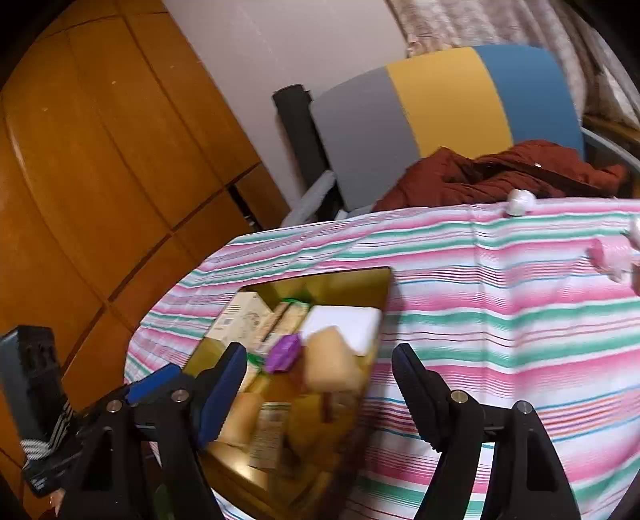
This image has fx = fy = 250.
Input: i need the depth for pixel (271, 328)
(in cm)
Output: 34.0
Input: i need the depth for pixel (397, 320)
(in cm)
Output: 25.6
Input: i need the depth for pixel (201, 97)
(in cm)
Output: 93.4
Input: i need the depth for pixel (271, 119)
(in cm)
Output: 114.2
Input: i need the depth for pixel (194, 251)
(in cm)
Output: 93.8
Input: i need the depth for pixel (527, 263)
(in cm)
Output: 22.0
